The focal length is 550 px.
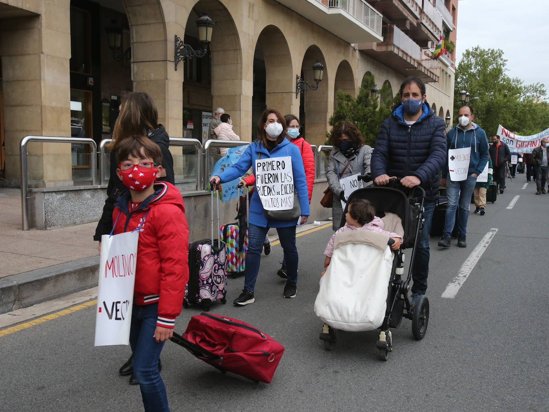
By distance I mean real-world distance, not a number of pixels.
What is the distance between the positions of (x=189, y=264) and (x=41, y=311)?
1478 mm

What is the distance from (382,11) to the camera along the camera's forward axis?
3386 cm

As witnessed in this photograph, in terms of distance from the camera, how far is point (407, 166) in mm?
5121

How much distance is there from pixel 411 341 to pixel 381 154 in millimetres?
1737

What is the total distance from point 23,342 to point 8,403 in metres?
1.13

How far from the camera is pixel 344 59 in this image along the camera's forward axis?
2772cm

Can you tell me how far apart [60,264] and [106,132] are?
1325 centimetres

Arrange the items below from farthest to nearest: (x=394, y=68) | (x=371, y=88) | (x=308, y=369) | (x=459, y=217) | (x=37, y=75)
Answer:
1. (x=394, y=68)
2. (x=371, y=88)
3. (x=37, y=75)
4. (x=459, y=217)
5. (x=308, y=369)

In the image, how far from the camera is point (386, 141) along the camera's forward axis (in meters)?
5.23

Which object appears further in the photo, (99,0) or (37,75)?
(99,0)

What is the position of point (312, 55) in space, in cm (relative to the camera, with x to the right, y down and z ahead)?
(175, -693, 2531)

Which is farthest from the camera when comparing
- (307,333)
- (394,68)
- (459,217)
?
(394,68)

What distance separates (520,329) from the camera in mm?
4955

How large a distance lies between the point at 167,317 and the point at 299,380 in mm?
1482

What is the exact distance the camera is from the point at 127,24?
1981 cm

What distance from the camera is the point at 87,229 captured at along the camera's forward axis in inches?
333

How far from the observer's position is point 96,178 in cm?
898

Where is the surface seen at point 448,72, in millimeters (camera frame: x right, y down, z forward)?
(18254, -13995, 57636)

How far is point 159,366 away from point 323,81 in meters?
23.1

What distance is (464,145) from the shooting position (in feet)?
30.8

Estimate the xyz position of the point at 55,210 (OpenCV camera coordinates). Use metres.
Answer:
(-3.30, 0.06, 8.31)

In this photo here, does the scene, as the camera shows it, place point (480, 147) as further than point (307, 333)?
Yes

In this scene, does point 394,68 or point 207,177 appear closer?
point 207,177
